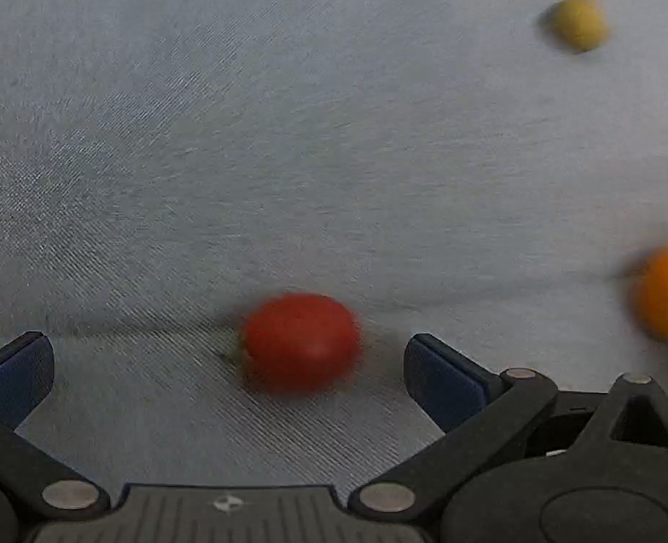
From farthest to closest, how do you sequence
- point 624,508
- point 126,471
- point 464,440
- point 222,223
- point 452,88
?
point 452,88, point 222,223, point 126,471, point 464,440, point 624,508

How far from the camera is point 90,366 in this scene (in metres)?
0.15

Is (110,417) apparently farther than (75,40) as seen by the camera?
No

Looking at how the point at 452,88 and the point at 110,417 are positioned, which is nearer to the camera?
the point at 110,417

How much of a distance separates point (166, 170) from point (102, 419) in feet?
0.27

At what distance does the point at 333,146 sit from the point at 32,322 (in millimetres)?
115

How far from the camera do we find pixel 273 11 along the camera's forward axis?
0.19 meters

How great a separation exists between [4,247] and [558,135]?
0.682 ft

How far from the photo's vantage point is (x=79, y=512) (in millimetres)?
56

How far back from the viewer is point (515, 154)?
192 mm

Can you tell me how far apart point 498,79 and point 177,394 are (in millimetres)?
166

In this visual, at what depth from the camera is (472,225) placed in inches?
7.11

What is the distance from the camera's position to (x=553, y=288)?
0.18 m

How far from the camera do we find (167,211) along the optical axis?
6.51 inches

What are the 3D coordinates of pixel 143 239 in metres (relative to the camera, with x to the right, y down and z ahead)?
(-0.059, -0.009, 0.161)

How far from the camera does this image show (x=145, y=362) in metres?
0.15

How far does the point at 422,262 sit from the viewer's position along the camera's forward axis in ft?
0.57

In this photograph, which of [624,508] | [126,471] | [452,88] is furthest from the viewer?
[452,88]

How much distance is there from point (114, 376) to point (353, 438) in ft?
0.24

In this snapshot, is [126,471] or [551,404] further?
[126,471]

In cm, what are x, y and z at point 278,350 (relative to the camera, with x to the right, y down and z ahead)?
(-1.4, 2.1, 14.2)

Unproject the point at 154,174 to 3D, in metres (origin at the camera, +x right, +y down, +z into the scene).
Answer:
(-0.059, -0.032, 0.168)

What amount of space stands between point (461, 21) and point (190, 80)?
0.12m
